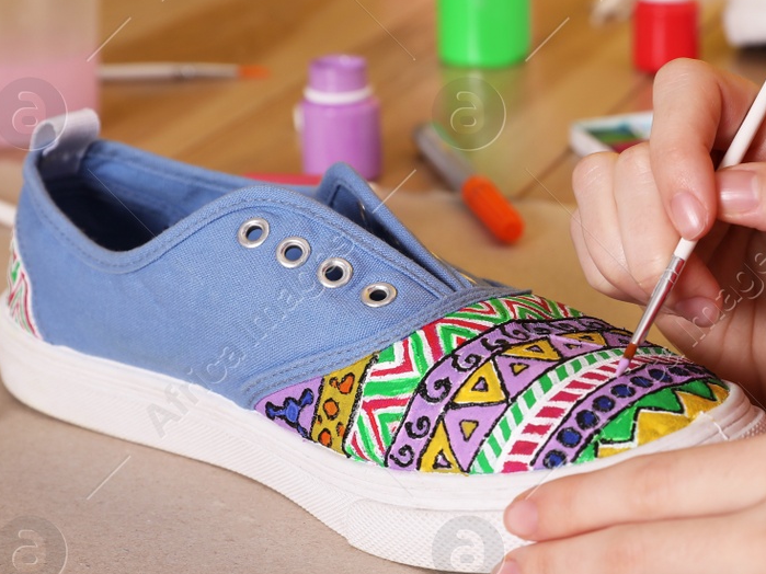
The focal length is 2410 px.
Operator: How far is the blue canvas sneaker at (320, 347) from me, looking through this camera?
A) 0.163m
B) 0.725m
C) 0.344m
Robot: B) 0.725m
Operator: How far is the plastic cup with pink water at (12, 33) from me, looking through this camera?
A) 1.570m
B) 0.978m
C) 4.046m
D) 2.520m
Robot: B) 0.978m
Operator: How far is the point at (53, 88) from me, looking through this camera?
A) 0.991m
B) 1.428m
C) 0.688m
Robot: A) 0.991m
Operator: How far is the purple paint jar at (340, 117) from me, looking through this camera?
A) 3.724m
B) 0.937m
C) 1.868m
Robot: B) 0.937m
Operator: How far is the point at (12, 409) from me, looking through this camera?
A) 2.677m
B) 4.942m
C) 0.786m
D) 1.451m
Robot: C) 0.786m
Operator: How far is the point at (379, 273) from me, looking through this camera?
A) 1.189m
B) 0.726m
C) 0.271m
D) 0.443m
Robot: B) 0.726m
